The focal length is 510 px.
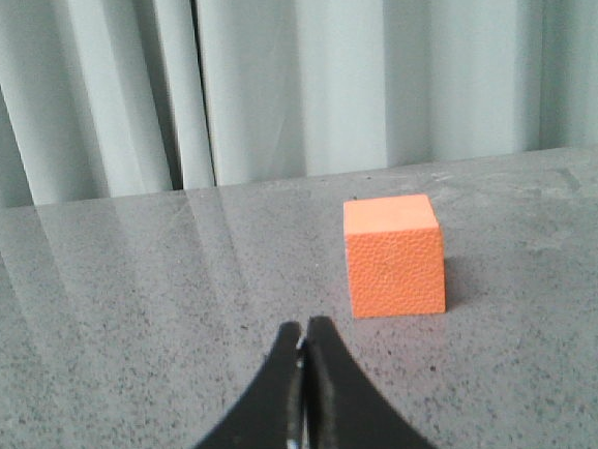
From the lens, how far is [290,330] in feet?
0.341

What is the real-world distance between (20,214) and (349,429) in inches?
28.15

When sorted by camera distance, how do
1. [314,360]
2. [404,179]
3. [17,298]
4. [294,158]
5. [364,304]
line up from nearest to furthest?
1. [314,360]
2. [364,304]
3. [17,298]
4. [404,179]
5. [294,158]

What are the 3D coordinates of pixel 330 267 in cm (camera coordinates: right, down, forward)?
(2.5, 3.5, 41.0)

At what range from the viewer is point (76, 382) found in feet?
1.011

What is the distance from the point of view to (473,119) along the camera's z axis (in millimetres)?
649

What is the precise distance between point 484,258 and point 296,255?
0.154m

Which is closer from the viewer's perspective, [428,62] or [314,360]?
[314,360]

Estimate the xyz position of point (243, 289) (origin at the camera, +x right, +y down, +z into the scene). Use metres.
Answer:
(-0.043, 0.050, 0.394)

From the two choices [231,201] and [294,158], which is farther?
[294,158]

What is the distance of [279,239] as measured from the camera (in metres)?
0.482

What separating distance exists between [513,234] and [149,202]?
43.7cm

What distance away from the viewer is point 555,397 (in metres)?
0.244

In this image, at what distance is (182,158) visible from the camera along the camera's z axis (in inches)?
26.70

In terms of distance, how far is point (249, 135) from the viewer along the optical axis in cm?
66.4

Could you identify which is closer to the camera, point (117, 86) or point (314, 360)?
point (314, 360)

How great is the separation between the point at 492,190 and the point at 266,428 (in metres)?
0.505

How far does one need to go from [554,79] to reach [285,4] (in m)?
0.354

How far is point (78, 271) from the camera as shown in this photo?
0.471 meters

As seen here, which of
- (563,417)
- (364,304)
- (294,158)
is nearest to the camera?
(563,417)

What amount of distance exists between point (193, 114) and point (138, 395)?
0.436m

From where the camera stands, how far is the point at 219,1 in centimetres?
59.8

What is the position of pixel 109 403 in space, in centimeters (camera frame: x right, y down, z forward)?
(-10.4, 9.9, 28.5)
